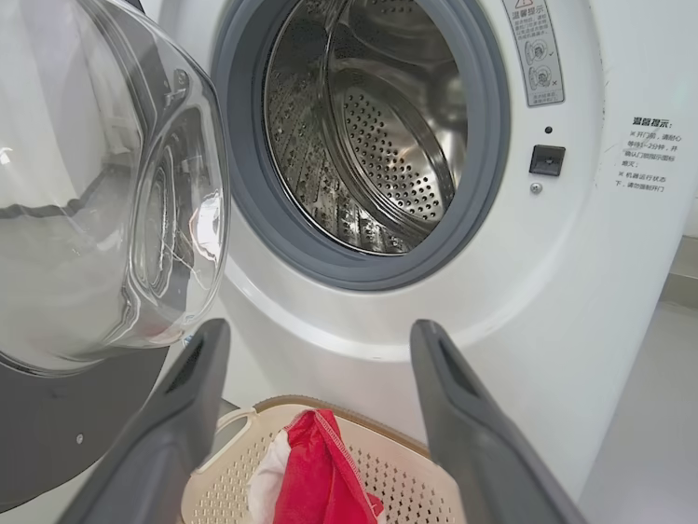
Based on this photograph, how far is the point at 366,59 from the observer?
2.347 ft

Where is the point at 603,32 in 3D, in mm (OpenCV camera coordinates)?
(156, -142, 295)

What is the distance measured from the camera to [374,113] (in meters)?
0.75

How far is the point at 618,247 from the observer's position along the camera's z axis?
1.122 ft

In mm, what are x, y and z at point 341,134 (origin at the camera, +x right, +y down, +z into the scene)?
(-15, -215, 778)

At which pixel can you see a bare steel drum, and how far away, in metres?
(381, 128), 0.754 metres

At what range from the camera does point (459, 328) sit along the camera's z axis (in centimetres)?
45.8

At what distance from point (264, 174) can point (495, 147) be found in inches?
11.75

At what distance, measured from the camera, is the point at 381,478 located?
55.1 centimetres

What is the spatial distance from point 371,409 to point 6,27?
1.604 ft

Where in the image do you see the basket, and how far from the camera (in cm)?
[417,484], 51.9 cm

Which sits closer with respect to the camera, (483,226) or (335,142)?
(483,226)

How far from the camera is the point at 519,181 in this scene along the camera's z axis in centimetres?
37.7

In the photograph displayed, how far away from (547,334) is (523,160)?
143 mm

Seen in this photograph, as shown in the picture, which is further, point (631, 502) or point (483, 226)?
point (631, 502)

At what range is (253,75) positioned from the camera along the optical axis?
0.52 meters

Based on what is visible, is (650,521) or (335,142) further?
(335,142)

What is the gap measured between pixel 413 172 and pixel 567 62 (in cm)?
44.1

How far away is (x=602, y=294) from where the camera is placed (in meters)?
0.36
